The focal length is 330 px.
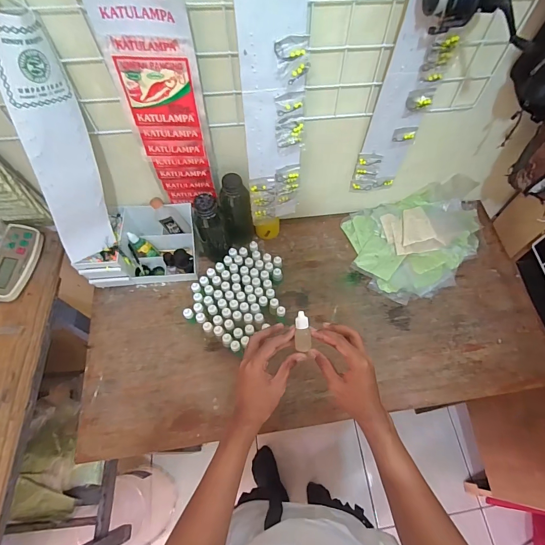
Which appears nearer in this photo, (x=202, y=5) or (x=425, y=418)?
(x=202, y=5)

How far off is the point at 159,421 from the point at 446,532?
19.82 inches

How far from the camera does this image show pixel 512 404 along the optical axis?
854 mm

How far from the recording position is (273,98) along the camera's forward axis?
52.1 centimetres

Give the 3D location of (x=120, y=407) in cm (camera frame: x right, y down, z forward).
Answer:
(-28.3, 25.8, 64.1)

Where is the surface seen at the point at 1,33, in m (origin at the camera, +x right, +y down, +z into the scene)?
(-0.306, -0.270, 0.422)

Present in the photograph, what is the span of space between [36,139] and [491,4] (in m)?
0.62

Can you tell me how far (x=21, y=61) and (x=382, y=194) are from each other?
675 millimetres

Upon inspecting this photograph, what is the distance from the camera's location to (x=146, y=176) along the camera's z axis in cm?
71.1

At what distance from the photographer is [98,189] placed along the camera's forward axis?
0.62 m

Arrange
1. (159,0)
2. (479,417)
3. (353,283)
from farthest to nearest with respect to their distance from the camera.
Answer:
(479,417), (353,283), (159,0)

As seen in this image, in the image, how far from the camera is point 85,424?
632 millimetres

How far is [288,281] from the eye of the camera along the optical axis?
77.2 cm

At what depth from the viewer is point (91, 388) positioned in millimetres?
674

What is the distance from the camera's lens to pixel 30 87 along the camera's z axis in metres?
0.46

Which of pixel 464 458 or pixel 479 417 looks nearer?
pixel 479 417

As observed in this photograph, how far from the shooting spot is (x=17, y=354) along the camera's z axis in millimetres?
617

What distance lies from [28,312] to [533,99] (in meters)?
0.95

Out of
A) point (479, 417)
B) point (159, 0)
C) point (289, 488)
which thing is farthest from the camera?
point (289, 488)

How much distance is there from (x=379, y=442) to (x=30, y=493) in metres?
0.95

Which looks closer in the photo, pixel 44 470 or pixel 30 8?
pixel 30 8

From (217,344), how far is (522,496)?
3.089 ft

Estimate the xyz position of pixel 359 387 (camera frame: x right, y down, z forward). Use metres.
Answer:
(0.117, 0.153, 0.425)
